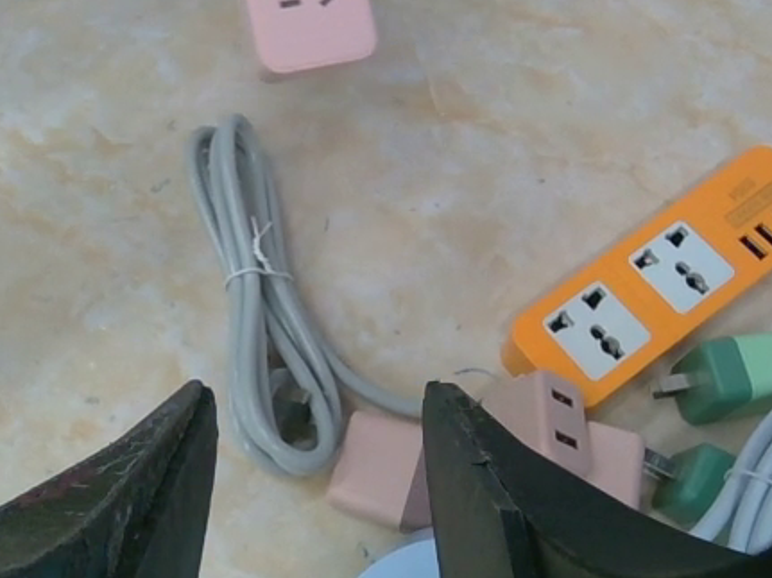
Q1. Horizontally, is the gripper on the left of the plug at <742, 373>? Yes or no?
A1. Yes

Q2. To move the plug at <742, 373> onto the spot where the orange power strip at <599, 328> is, which way and how far in camera left/right, up/down and forward/back? Use cm.
A2. 4.8 cm to the left, 1.6 cm up and 2.5 cm forward

